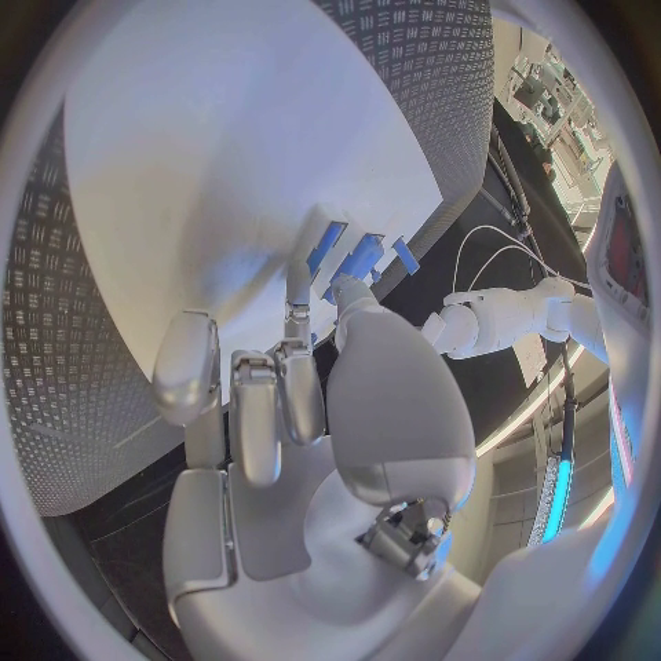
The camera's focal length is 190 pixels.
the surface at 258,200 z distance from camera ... 7.6 cm.
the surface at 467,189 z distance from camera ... 28.9 cm.
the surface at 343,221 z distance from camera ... 10.8 cm.
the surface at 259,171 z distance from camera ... 6.5 cm.
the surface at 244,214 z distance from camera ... 7.6 cm.
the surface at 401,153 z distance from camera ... 10.7 cm.
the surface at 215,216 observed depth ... 6.7 cm.
